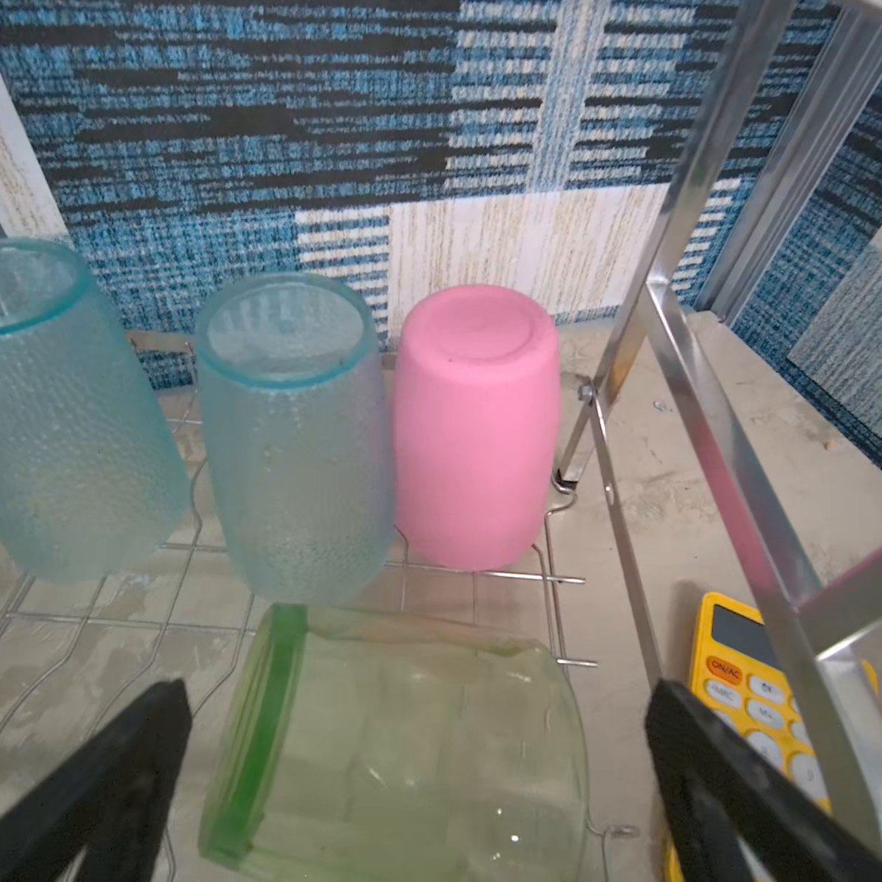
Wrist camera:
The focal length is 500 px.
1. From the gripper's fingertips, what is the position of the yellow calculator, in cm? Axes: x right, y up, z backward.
16.1, -6.4, -15.5
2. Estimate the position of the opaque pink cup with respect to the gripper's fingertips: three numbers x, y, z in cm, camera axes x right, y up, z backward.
2.2, 5.6, -7.9
